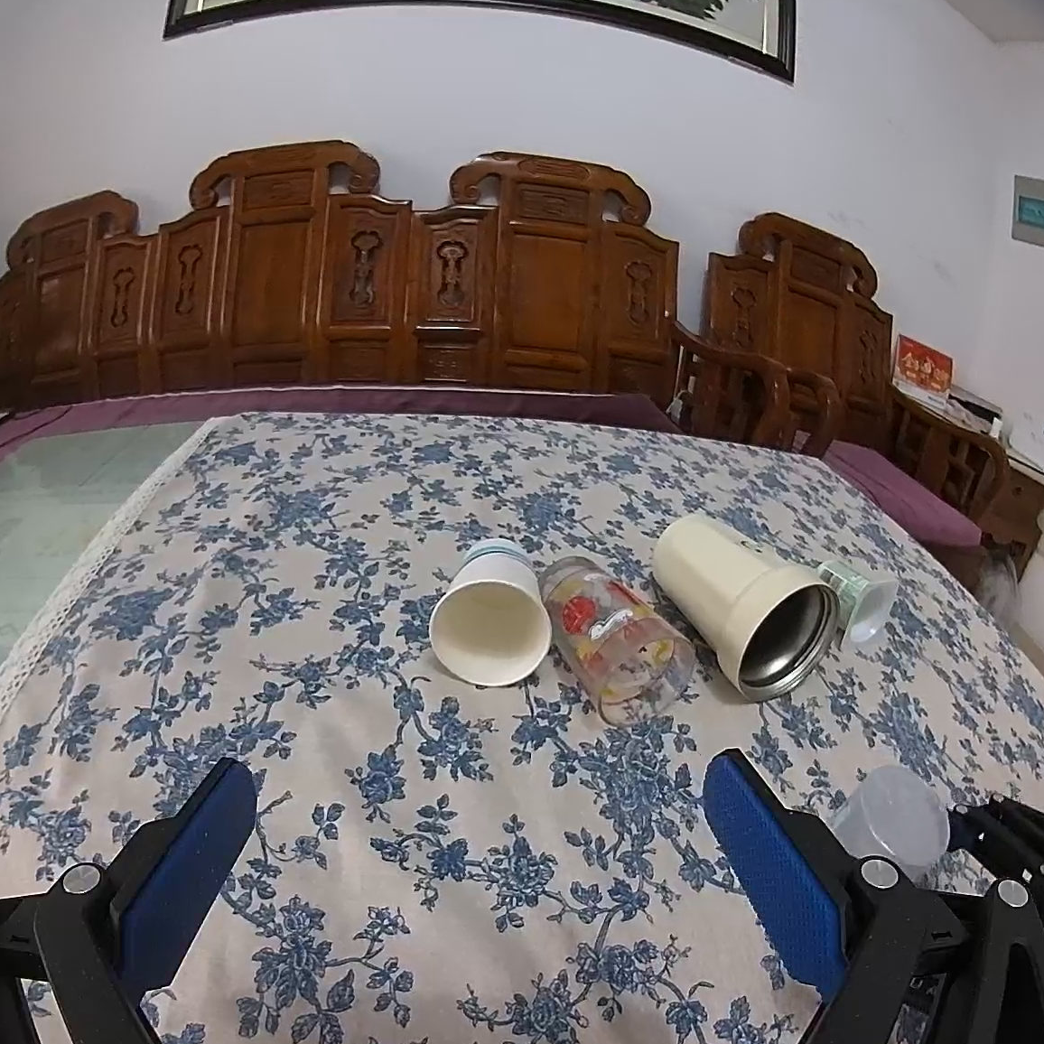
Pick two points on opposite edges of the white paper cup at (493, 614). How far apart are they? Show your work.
Real size ≈ 6.8 cm
Opposite edges: (448, 587), (549, 647)
Size in the image = √((549 - 448)² + (647 - 587)²) = 117 px
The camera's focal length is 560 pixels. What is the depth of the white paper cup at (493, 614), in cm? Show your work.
Distance from the camera = focal length · real size / size in the image = 560 · 6.8 / 117 = 32.5 cm
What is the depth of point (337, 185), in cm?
109.4
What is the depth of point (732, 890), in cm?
22.7
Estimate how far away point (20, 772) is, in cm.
23.0
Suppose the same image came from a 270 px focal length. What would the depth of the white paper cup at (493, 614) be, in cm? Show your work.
Distance from the camera = focal length · real size / size in the image = 270 · 6.8 / 117 = 15.7 cm
